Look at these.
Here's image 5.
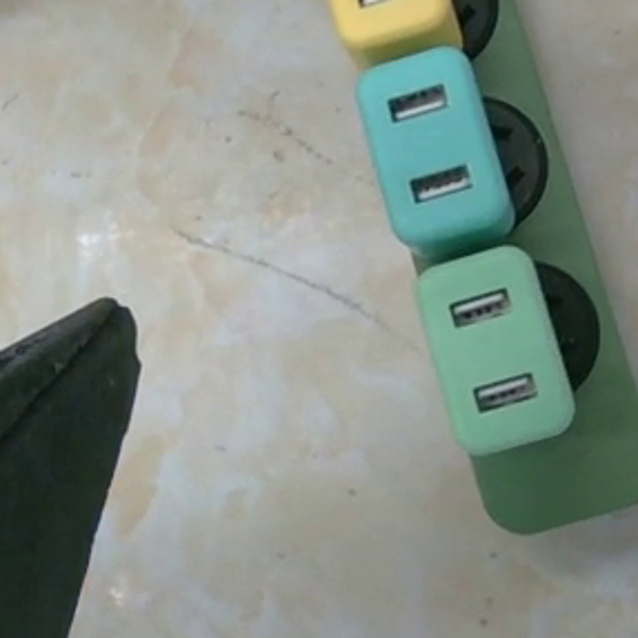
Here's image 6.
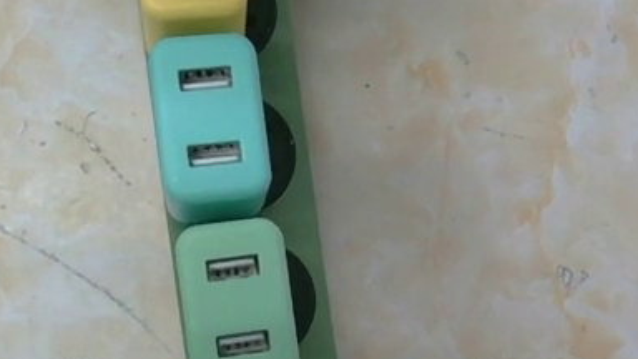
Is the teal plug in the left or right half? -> left
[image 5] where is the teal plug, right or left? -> right
